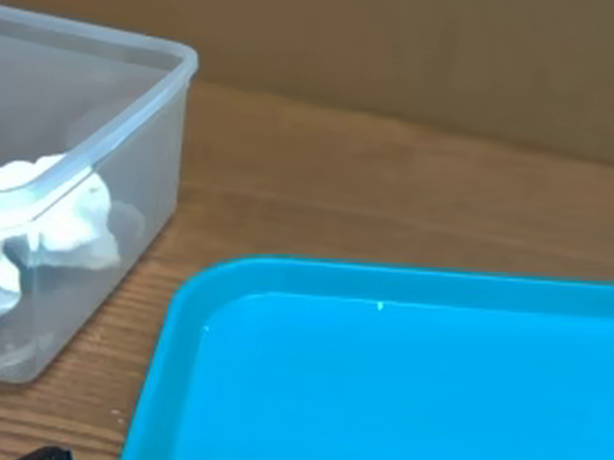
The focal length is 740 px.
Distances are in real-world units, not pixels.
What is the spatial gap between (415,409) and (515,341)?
0.079m

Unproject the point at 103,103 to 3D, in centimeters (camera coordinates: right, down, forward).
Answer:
(-11.2, -7.1, 43.8)

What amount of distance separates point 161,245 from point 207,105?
0.199 metres

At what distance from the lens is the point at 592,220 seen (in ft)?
1.637

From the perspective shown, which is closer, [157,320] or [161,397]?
[161,397]

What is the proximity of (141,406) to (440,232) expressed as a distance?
0.232m

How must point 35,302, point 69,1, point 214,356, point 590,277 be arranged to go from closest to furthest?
1. point 35,302
2. point 214,356
3. point 590,277
4. point 69,1

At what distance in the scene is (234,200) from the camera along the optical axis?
48.0cm

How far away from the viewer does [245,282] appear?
39.1 centimetres

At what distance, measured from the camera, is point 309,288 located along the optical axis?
15.52 inches

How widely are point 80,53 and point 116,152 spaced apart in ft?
0.399

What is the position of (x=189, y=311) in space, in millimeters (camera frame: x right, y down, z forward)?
(-54, 39, 364)

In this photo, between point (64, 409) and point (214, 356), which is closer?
point (64, 409)

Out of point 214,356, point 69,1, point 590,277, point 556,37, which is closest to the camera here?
point 214,356

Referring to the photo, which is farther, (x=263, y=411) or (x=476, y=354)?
(x=476, y=354)

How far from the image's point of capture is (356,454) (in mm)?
308

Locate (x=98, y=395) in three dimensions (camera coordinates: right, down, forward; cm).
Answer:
(-8.7, 7.0, 33.2)

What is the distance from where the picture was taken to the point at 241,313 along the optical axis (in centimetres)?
37.9

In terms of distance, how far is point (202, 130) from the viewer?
1.847ft

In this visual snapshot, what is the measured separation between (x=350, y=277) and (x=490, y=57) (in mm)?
264

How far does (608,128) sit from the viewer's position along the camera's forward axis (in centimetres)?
56.6

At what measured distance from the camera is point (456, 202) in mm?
503

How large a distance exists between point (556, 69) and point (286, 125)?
0.709 ft
